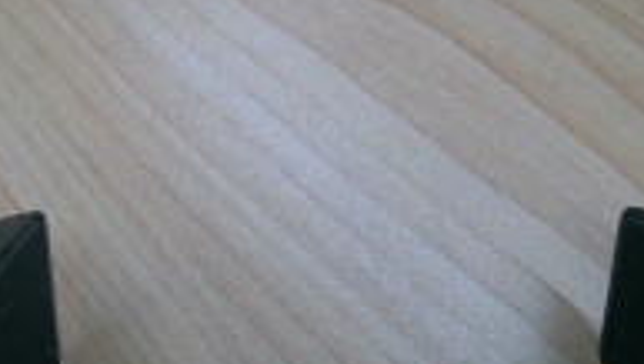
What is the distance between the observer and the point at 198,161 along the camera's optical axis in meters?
0.12

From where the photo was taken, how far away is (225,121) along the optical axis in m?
0.12

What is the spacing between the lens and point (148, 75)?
125mm

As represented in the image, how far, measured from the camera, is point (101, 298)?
0.10 metres

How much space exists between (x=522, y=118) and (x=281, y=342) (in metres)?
0.06

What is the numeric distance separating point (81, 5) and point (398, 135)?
0.06m

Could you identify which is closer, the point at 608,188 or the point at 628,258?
the point at 628,258

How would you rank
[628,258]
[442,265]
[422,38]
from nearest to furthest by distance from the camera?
[628,258] < [442,265] < [422,38]

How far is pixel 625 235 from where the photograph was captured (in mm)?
88

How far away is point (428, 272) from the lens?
0.11 meters

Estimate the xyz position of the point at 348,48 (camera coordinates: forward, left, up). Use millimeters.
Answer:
(131, -5, 24)

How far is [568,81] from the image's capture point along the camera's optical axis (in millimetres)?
131

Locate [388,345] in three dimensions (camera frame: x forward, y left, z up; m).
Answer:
(0.104, -0.009, -0.023)

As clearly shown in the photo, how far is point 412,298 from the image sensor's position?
0.11 metres

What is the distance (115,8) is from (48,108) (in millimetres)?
25

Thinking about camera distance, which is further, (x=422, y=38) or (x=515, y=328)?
(x=422, y=38)

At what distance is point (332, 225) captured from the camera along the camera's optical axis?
0.11m

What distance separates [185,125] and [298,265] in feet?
0.10

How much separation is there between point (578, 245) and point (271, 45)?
6.1 cm

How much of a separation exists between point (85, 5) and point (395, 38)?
0.06 m

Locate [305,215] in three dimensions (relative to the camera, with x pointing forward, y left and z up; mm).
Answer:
(114, 3, -5)

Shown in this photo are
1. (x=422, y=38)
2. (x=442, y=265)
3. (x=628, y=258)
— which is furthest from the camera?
(x=422, y=38)
